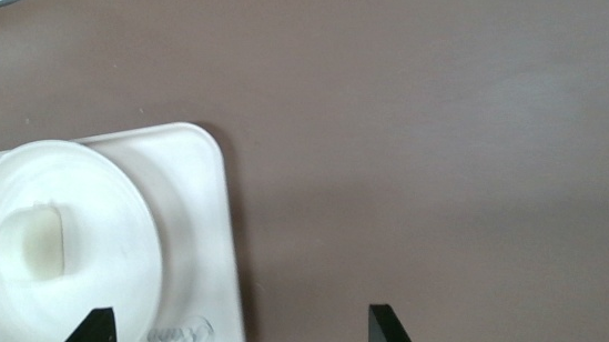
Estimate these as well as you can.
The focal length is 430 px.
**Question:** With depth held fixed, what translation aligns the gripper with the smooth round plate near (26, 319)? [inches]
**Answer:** left by 8.0 inches, then down by 4.2 inches

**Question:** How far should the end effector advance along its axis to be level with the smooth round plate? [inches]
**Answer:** 8.0 inches

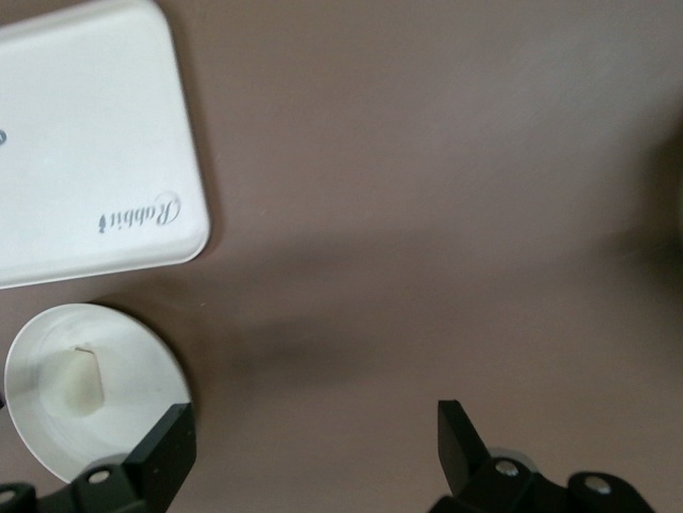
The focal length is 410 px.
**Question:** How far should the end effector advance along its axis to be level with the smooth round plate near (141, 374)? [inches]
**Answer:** 8.6 inches

